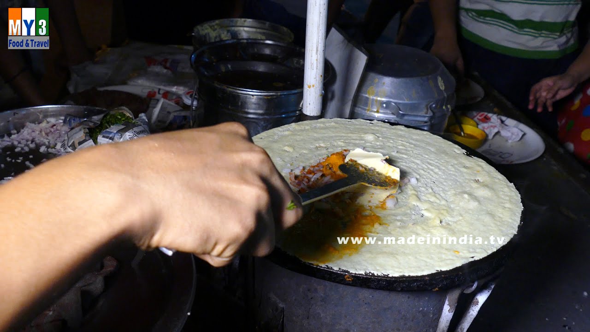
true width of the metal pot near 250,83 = 265 mm
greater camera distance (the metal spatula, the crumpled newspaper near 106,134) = The crumpled newspaper
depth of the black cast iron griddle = 780 mm
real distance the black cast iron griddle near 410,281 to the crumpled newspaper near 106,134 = 662 mm
